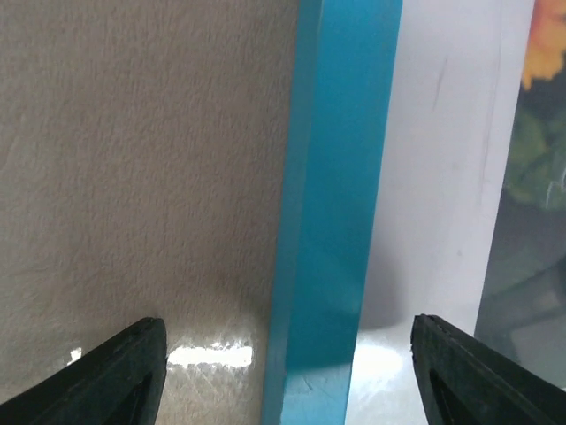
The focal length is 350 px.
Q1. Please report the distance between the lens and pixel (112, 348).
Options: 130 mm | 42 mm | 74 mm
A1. 74 mm

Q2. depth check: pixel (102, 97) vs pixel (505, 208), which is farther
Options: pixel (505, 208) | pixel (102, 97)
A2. pixel (505, 208)

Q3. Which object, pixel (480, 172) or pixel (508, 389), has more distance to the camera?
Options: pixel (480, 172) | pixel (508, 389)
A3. pixel (480, 172)

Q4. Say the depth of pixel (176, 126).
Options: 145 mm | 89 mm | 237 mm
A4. 89 mm

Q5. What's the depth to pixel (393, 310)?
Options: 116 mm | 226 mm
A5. 116 mm

